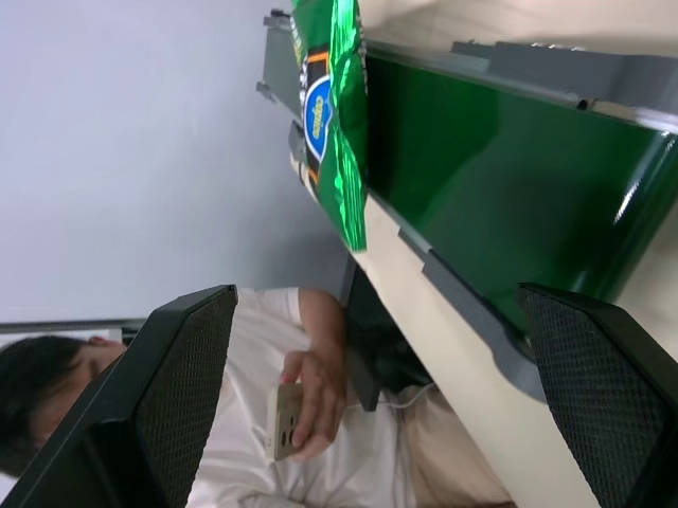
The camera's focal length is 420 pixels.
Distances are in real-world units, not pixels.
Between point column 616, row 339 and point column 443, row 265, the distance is 10.8 cm.
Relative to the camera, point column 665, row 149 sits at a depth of 9.7 cm.
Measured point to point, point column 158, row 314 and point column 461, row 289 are 11.8 cm apart.
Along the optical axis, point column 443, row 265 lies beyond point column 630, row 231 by 7.0 cm.
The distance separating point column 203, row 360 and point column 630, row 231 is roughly 10.7 cm.
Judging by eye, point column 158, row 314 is 7.7 cm from the camera.
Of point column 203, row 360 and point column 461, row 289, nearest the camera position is point column 203, row 360.
